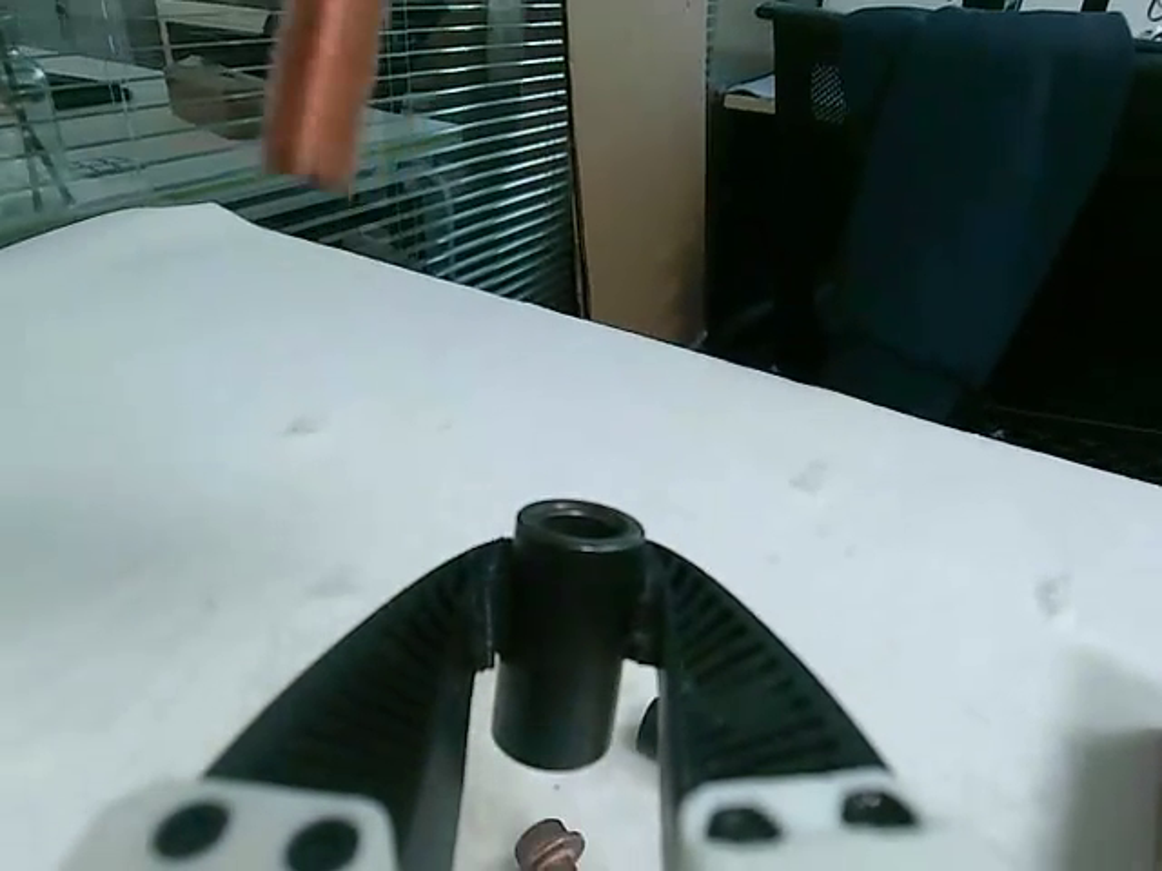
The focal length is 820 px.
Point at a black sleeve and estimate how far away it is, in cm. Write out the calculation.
Location: (565, 674)
Endpoints: (552, 769), (584, 501)
Span in the image = √((584 − 552)² + (769 − 501)²) = 270 px
Physical span ≈ 4.1 cm
Depth = focal length × physical span ÷ span in the image = 820 × 4.1 ÷ 270 = 12.5 cm
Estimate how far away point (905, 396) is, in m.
0.541
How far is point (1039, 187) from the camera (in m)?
0.462
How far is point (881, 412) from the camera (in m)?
0.441
